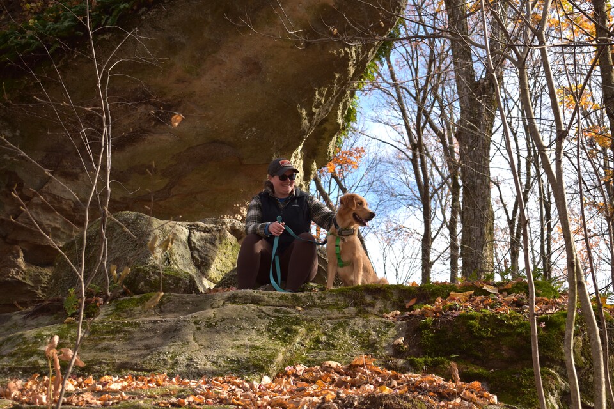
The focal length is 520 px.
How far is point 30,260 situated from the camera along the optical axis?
9.46m

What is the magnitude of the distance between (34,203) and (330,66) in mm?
5726

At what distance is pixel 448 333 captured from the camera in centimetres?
441

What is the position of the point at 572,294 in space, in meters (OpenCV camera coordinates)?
(1.32, 0.45, 2.60)

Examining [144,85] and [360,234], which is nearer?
[144,85]

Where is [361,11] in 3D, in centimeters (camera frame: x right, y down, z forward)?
(95, -335, 905)

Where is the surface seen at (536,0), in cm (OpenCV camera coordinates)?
(167, -149, 381)

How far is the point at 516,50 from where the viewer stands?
3035 mm

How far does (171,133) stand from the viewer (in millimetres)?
9250

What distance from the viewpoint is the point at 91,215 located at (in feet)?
29.8

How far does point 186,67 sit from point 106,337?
5504mm

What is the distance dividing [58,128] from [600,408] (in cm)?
885

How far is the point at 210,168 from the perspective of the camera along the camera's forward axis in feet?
31.9

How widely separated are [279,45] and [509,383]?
6935 millimetres

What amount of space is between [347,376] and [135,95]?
672 cm

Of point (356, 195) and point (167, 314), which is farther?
point (356, 195)

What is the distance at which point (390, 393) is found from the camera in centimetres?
299

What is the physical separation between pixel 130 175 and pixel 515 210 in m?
12.3

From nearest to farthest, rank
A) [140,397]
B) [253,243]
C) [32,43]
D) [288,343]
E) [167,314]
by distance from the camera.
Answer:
[140,397] < [288,343] < [167,314] < [253,243] < [32,43]

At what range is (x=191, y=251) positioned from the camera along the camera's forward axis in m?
8.37

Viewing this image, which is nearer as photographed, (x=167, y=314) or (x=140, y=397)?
(x=140, y=397)

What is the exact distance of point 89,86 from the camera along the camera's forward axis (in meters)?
8.66

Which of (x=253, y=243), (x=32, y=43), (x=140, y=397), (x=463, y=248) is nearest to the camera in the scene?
(x=140, y=397)
